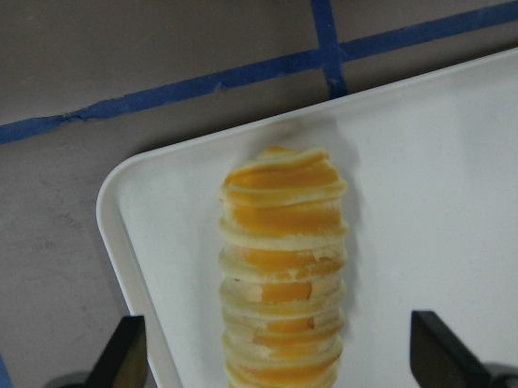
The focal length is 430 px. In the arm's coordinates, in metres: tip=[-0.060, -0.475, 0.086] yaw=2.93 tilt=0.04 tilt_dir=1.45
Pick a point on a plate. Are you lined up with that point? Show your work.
Plate: pixel (435, 150)
Going straight down, the gripper lands at: (268, 272)
Offset right in the image: about 0.095 m
Offset up in the image: about 0.052 m
Image right, in the arm's axes = (cos(yaw), sin(yaw)) = (cos(2.93), sin(2.93)) = (-0.978, 0.210)
Image up, in the arm's axes = (-sin(yaw), cos(yaw)) = (-0.210, -0.978)
Move = offset right * image right + offset up * image up = 0.095 * (-0.978, 0.210) + 0.052 * (-0.210, -0.978) = (-0.104, -0.031) m
Goal = tip + move = (-0.060, -0.475) + (-0.104, -0.031) = (-0.164, -0.506) m
Length of the move = sqrt((-0.104)^2 + (-0.031)^2) = 0.109 m
Lined up (within 0.02 m)? 0.109 >= 0.02, so no
